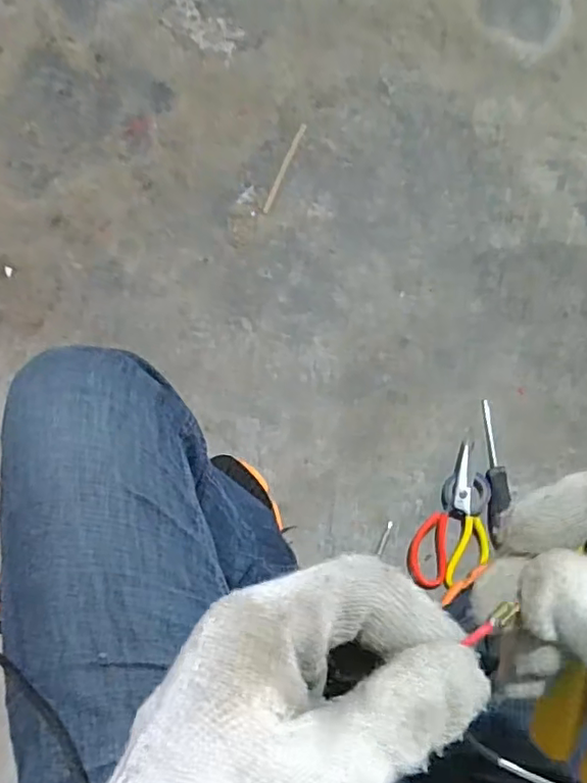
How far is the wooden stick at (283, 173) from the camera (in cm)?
89.3
